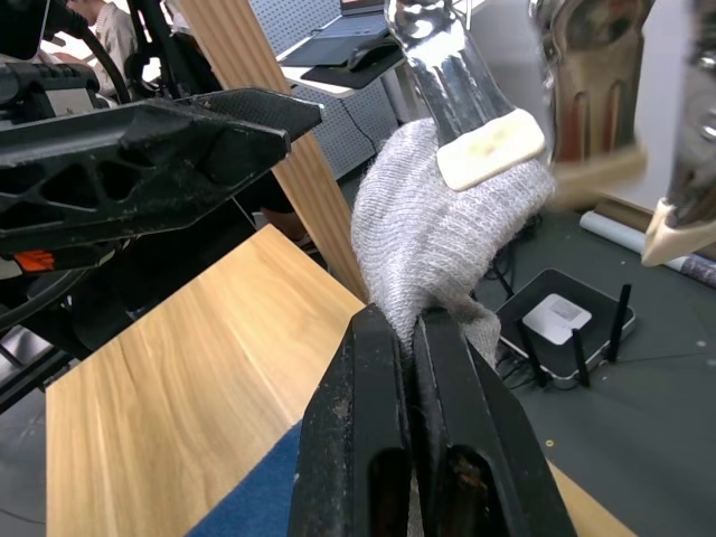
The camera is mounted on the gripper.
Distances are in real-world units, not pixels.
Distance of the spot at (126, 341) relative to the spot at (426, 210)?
roughly 46.9 cm
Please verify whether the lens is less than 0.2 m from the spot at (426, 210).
yes
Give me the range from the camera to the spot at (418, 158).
roughly 9.2 cm
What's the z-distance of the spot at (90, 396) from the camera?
roughly 42.2 cm
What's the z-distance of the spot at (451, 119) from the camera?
roughly 9.1 cm
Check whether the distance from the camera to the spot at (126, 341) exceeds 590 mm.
no
